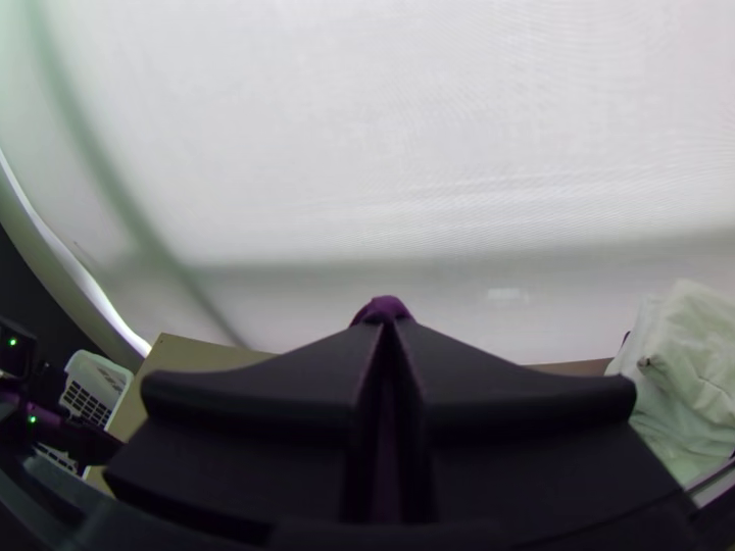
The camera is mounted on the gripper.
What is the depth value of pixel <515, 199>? The camera sees pixel <515, 199> at a depth of 38.6 centimetres.
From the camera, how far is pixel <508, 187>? The image puts pixel <508, 187> at a depth of 37.7 centimetres.
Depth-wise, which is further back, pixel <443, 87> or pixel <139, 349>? Comparing pixel <139, 349> and pixel <443, 87>, the more distant object is pixel <139, 349>.
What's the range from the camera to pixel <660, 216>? The image puts pixel <660, 216> at a depth of 34.4 centimetres.
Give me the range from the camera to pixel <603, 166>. Pixel <603, 166> is at a depth of 32.3 centimetres.
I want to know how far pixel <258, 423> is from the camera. Measured from the camera, pixel <258, 423> is 3.9 centimetres away.
